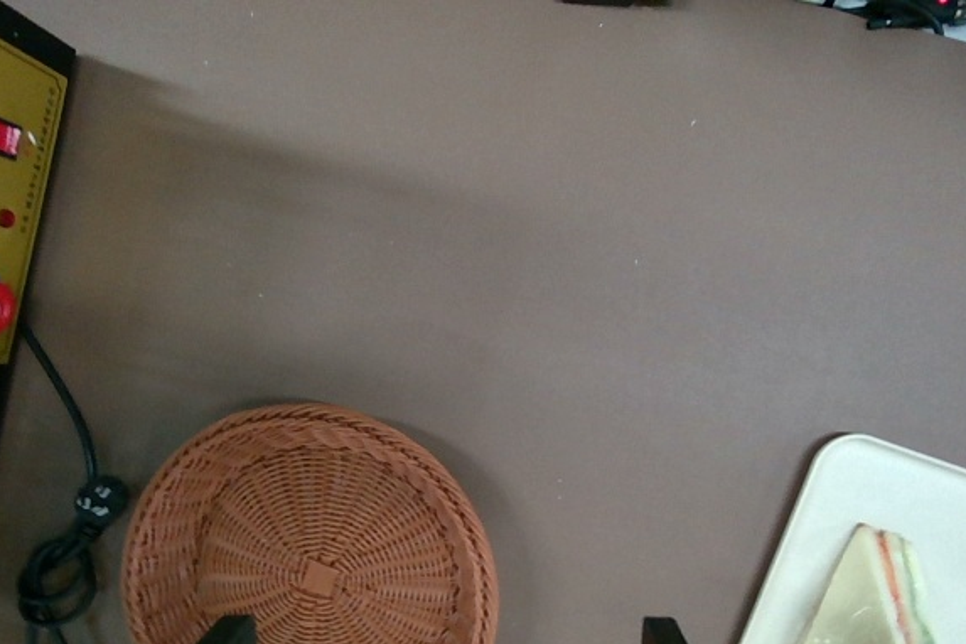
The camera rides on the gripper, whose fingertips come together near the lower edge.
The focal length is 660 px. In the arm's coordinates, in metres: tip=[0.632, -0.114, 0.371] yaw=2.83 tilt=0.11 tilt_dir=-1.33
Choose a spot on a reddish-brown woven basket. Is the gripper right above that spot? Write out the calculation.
Reddish-brown woven basket: at (305, 518)
Where the gripper would land: (512, 444)
Error right in the picture: about -0.167 m
Error up in the picture: about -0.056 m
Picture right, in the arm's axes = (cos(yaw), sin(yaw)) = (cos(2.83), sin(2.83)) = (-0.952, 0.307)
Picture up, in the arm's axes = (-sin(yaw), cos(yaw)) = (-0.307, -0.952)
Move = error right * picture right + error up * picture up = -0.167 * (-0.952, 0.307) + (-0.056) * (-0.307, -0.952) = (0.176, 0.002) m
Target = tip + move = (0.632, -0.114) + (0.176, 0.002) = (0.808, -0.112) m
Distance to move = sqrt(0.176^2 + 0.002^2) = 0.176 m
Lined up (within 0.02 m)? 0.176 >= 0.02, so no
